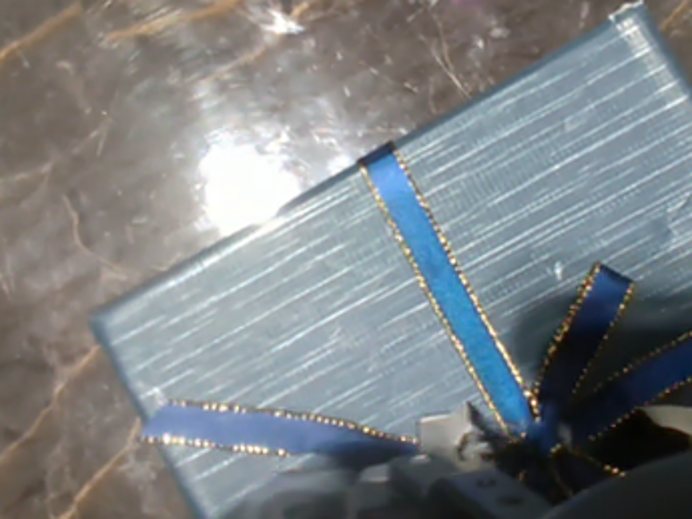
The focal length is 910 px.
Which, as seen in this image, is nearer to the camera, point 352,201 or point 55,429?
point 352,201

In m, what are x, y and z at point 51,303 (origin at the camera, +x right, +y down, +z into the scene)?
(-0.079, 0.012, 0.249)

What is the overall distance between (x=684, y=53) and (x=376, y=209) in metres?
0.099

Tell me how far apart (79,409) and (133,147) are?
0.072 m

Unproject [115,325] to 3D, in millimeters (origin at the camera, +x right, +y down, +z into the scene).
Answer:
(-54, 15, 216)

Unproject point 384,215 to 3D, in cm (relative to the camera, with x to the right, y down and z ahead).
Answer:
(0.9, -1.0, 21.0)

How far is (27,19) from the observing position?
0.824ft

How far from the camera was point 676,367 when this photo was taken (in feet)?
0.674

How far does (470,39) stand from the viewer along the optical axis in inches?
9.58

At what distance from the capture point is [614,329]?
0.207 metres

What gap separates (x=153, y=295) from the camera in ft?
0.705

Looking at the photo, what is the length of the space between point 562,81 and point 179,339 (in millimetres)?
107

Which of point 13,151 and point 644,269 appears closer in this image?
point 644,269

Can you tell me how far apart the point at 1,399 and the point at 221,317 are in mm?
76

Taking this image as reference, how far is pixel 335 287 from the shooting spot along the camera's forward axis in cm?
21.1

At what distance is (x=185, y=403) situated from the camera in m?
0.214

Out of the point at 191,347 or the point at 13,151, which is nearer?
the point at 191,347

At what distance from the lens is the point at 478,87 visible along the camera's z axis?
24.3 cm

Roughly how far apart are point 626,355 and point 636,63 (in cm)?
6.8

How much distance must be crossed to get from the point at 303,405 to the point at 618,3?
136 mm

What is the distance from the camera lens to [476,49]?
9.57 inches
